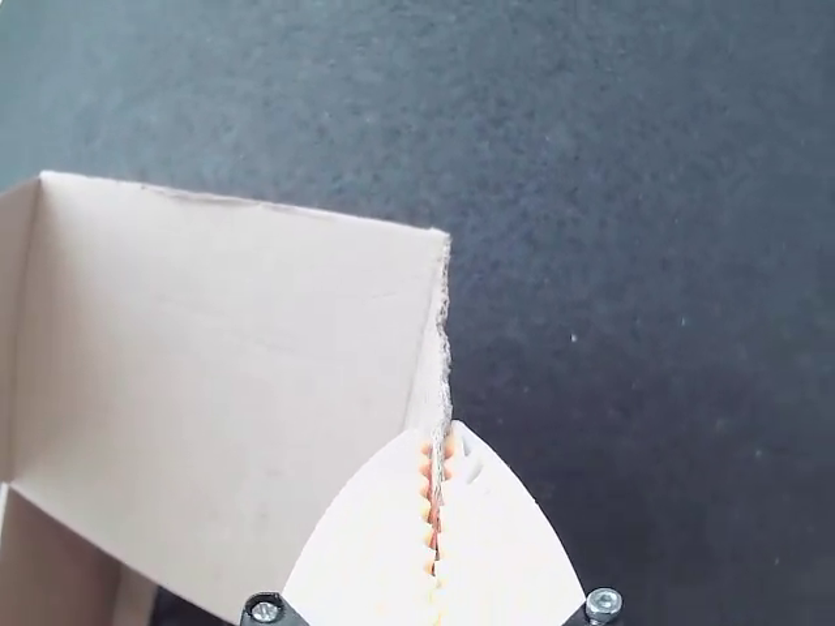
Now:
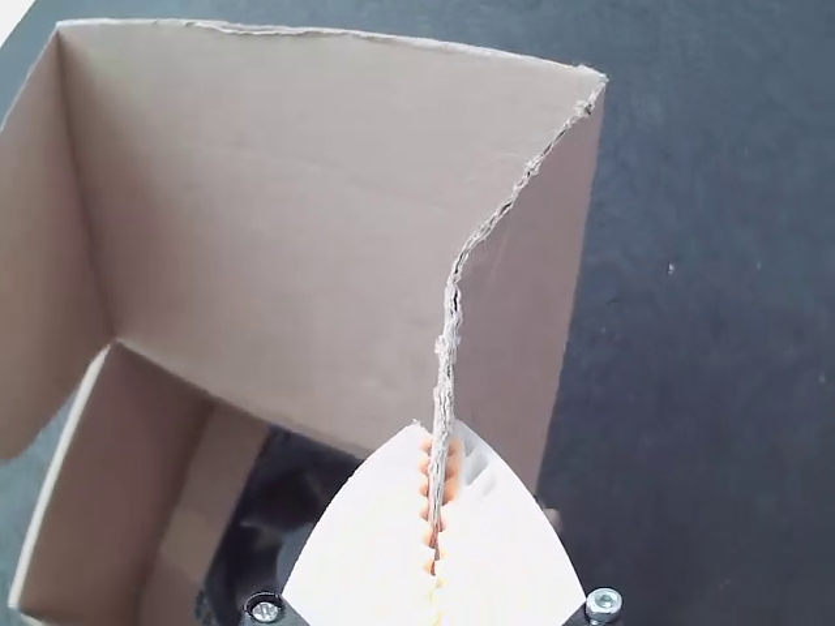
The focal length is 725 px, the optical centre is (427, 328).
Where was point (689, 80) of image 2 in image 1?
[597, 94]
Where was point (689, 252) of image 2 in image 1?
[595, 315]
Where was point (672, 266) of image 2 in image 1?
[574, 337]
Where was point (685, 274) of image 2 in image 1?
[589, 343]
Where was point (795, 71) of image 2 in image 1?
[728, 61]
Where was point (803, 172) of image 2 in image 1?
[737, 193]
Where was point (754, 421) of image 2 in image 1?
[673, 507]
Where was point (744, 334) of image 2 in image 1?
[660, 407]
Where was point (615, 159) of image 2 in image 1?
[509, 209]
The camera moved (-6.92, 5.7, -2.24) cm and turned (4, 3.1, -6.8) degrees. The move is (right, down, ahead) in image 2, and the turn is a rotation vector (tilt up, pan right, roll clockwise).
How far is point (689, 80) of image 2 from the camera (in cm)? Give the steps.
Match in image 1: (597, 94)
Lens distortion: too large to triangulate
Depth ~ 34.8 cm
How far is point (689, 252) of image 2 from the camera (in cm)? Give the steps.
Match in image 1: (595, 315)
Lens distortion: too large to triangulate
Depth ~ 31.2 cm
